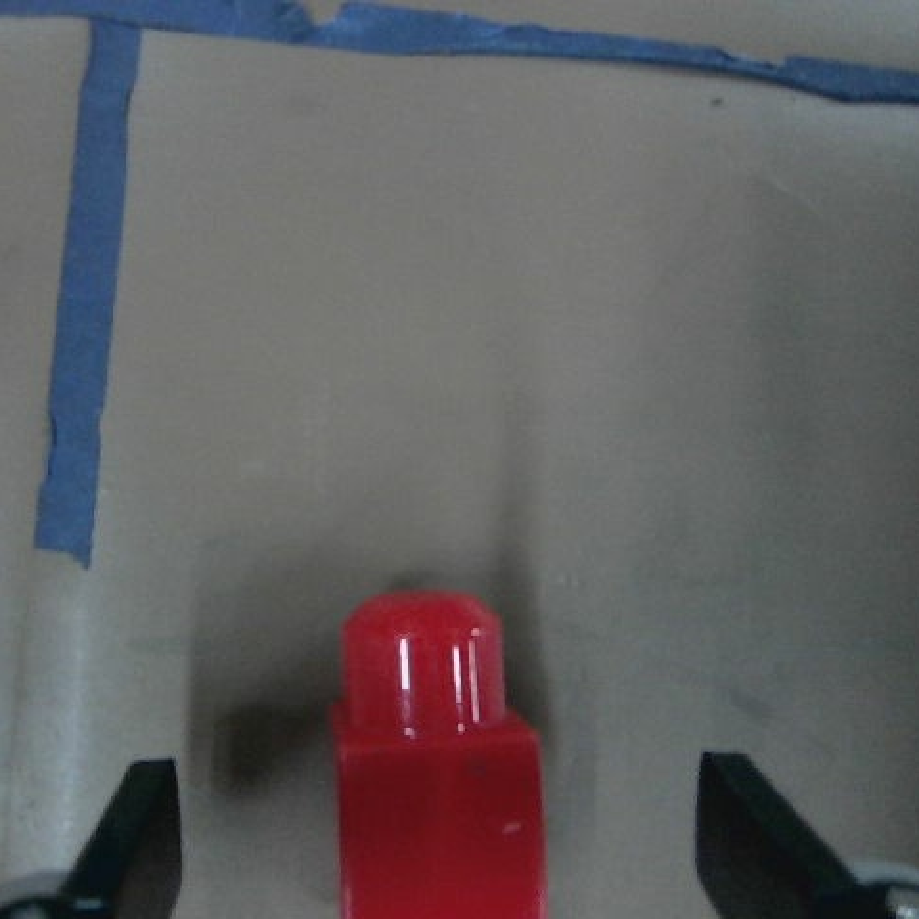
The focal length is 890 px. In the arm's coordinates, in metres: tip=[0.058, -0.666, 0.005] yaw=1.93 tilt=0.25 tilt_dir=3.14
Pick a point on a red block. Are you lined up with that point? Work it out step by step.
Red block: pixel (437, 764)
Where the gripper would land: (433, 780)
Offset right in the picture ≈ -0.003 m
Offset up in the picture ≈ 0.007 m
Picture right, in the arm's axes = (cos(yaw), sin(yaw)) = (cos(1.93), sin(1.93)) = (-0.352, 0.936)
Picture up, in the arm's axes = (-sin(yaw), cos(yaw)) = (-0.936, -0.352)
Move = offset right · picture right + offset up · picture up = -0.003 · (-0.352, 0.936) + 0.007 · (-0.936, -0.352) = (-0.005, -0.005) m
New position = tip + move = (0.058, -0.666) + (-0.005, -0.005) = (0.053, -0.671) m
Distance to move = √((-0.005)² + (-0.005)²) = 0.007 m
Lined up (within 0.02 m)? 0.007 < 0.02, so yes
